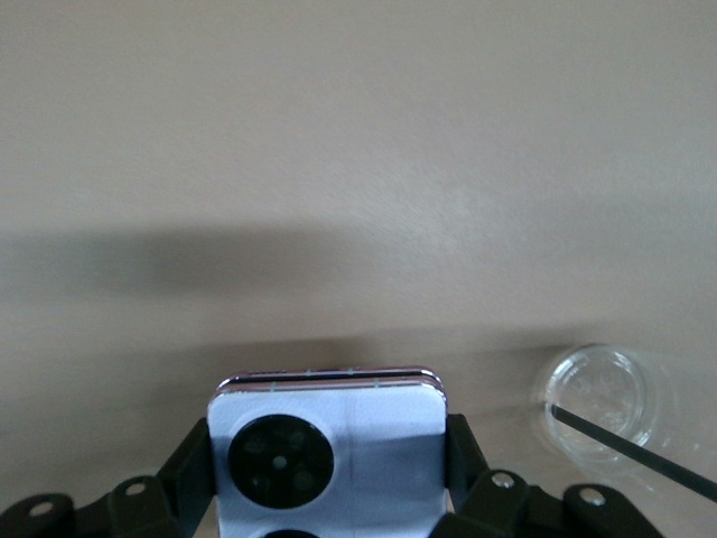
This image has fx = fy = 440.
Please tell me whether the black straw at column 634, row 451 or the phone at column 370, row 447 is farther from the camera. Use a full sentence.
Of the black straw at column 634, row 451 and the phone at column 370, row 447, the one farther from the camera is the black straw.

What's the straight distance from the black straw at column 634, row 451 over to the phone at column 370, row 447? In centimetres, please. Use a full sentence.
The phone at column 370, row 447 lies at a distance from the black straw at column 634, row 451 of about 11.4 centimetres.

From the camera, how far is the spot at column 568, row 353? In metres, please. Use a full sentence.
The depth of the spot at column 568, row 353 is 0.218 metres.

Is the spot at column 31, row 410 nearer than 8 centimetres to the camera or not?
No

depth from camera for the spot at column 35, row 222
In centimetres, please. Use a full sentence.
The depth of the spot at column 35, row 222 is 18.6 centimetres.

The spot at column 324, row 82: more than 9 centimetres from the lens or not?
Yes

